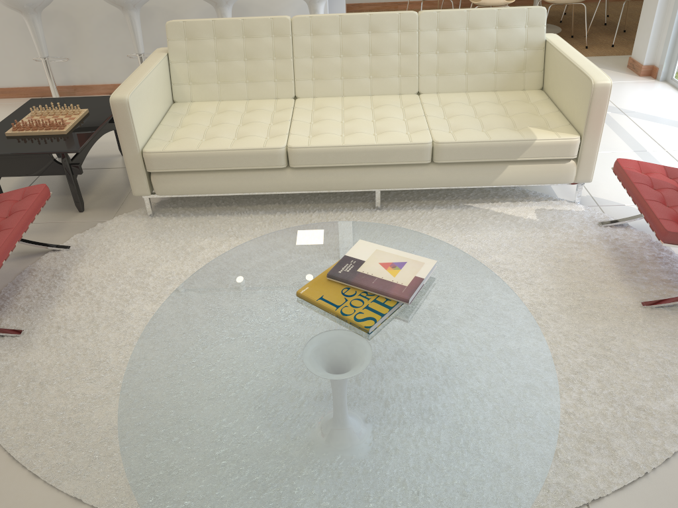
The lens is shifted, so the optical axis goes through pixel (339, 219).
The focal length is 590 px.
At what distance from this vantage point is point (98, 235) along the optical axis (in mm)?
3251

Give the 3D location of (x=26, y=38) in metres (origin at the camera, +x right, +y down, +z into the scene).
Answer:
(-2.70, -1.57, 5.08)

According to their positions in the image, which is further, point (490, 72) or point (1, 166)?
point (490, 72)

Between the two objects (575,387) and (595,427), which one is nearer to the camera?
(595,427)

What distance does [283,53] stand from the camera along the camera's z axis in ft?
12.0

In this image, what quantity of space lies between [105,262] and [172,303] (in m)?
1.11

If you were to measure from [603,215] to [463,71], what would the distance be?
1.22m

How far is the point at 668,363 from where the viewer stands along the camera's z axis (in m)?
2.28

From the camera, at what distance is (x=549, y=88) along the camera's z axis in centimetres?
358

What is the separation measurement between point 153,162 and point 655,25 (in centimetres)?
432

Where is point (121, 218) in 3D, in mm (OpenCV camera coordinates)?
(-1261, -5, 3399)

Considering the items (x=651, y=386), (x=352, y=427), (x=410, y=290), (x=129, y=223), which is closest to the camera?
(x=352, y=427)

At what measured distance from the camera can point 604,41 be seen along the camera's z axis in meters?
6.22

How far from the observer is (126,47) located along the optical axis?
5.11m

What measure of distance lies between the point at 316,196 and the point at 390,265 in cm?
145

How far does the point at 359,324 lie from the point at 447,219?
58.3 inches

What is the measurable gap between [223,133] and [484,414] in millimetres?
2238

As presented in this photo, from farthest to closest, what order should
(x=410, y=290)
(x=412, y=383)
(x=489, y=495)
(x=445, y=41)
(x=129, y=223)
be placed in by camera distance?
1. (x=445, y=41)
2. (x=129, y=223)
3. (x=410, y=290)
4. (x=412, y=383)
5. (x=489, y=495)

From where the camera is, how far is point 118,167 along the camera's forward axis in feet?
13.2

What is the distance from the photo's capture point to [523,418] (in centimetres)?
160

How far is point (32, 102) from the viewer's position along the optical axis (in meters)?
3.95

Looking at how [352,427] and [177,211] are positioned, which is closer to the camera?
[352,427]

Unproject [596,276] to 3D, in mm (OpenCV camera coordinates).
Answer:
(1212, 267, 2754)
